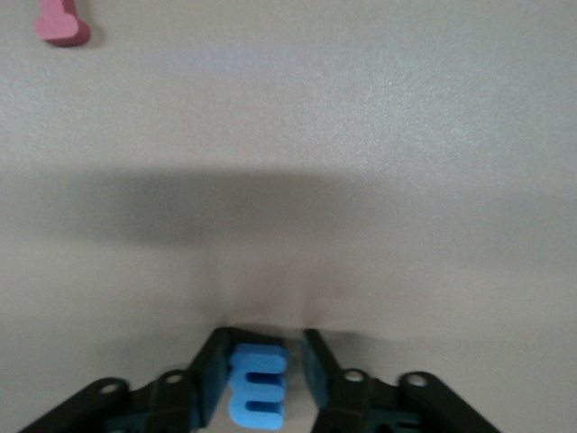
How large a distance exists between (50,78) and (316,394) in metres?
0.161

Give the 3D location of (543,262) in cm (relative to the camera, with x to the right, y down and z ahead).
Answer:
(10.4, 1.8, 14.2)

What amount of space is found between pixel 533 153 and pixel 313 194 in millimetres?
88

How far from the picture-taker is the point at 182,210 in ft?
0.475

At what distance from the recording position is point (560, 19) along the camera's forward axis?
0.128 metres

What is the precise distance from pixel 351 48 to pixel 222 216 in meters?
0.083

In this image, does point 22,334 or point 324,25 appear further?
point 22,334

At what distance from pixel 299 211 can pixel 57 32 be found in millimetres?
114

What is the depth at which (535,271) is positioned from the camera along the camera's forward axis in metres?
0.143

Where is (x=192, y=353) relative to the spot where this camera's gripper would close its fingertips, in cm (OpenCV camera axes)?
(-3.3, 0.1, -0.9)

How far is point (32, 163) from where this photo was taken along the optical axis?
0.144 meters

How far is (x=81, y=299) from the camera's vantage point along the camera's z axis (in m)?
0.153

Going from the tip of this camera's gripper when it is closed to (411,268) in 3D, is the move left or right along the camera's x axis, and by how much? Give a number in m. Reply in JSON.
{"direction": "right", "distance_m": 0.061}

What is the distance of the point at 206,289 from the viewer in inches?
5.90

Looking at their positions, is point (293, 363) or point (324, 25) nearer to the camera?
point (324, 25)

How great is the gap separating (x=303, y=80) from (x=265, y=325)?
10.2 cm

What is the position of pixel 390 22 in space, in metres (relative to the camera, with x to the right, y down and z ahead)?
(0.038, -0.074, 0.130)

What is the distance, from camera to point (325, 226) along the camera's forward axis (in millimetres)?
144

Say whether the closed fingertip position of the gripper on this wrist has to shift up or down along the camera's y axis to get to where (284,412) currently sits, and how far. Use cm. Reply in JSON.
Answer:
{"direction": "down", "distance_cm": 2.9}

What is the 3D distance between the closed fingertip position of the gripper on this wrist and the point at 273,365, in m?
0.024

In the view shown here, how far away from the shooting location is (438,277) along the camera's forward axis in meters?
0.145

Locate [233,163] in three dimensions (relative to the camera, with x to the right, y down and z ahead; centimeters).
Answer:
(-2.3, -2.2, 14.1)

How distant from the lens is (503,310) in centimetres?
14.6
